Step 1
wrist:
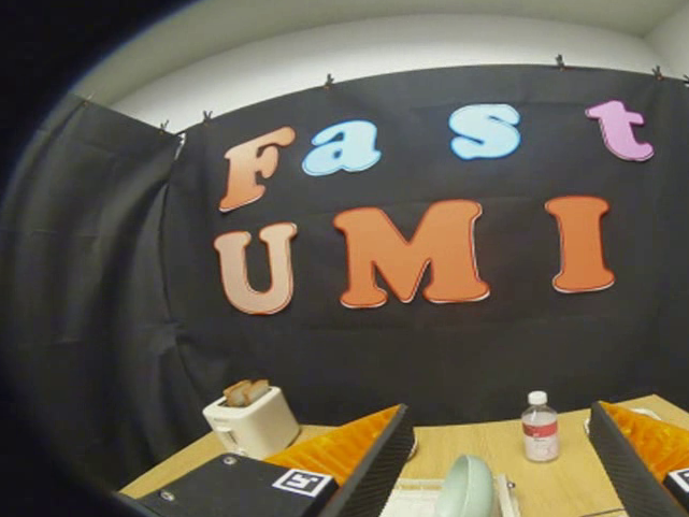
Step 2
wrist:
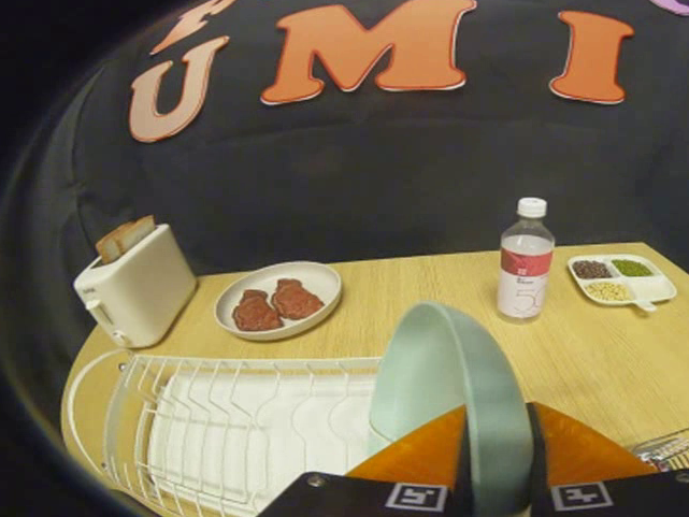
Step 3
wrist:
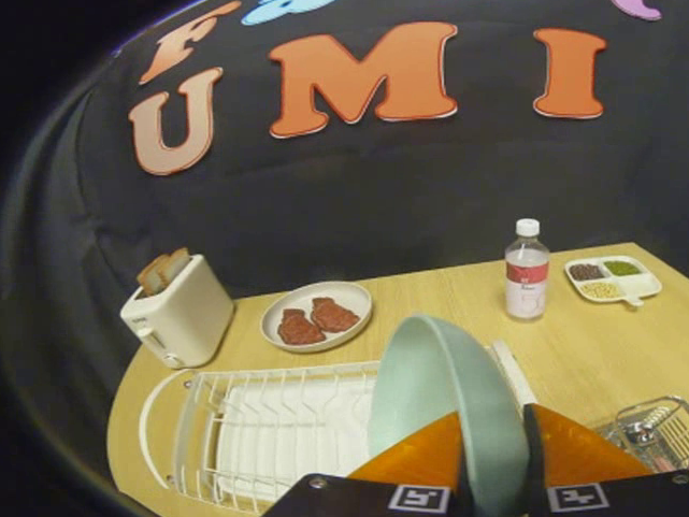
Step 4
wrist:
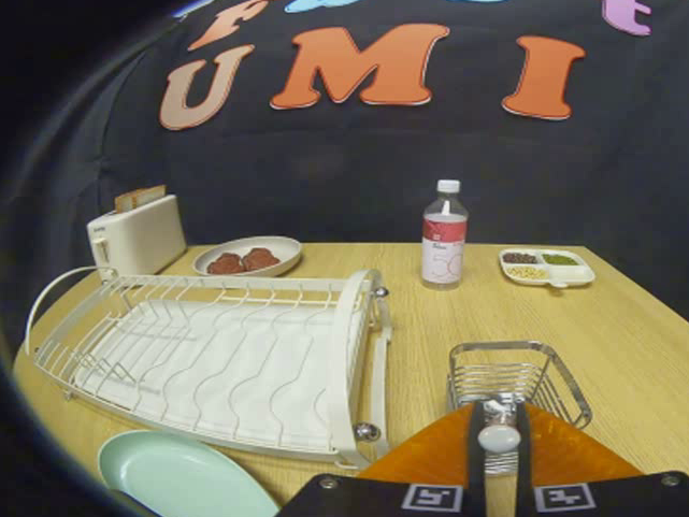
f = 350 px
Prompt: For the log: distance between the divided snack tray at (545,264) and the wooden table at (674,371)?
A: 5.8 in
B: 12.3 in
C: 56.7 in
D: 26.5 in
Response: B

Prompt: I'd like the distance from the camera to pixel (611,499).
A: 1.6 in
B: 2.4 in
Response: A

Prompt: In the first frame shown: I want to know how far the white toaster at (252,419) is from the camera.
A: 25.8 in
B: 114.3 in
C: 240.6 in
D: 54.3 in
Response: A

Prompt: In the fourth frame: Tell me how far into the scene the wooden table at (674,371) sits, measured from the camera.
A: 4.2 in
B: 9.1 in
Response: B

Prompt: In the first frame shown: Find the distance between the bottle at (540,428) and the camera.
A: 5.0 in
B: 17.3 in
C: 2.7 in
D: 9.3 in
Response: B

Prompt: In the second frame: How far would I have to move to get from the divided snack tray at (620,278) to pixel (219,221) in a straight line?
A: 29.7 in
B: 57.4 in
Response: A

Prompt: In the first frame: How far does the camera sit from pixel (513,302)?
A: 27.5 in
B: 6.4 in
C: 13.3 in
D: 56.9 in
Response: A

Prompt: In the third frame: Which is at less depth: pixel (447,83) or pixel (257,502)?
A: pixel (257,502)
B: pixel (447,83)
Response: A

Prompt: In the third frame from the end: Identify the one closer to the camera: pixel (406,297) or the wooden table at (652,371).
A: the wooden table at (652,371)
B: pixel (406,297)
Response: A

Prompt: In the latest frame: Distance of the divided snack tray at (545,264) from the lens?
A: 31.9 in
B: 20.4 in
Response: B

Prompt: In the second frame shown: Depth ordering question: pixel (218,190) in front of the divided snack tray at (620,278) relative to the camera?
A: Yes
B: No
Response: B

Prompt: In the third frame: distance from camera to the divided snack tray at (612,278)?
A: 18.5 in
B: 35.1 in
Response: A

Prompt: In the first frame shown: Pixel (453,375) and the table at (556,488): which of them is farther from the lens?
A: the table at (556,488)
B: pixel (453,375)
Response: B

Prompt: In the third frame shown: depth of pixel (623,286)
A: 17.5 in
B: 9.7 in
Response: A

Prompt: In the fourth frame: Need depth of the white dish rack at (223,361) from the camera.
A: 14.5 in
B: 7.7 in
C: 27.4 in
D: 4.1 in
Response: A

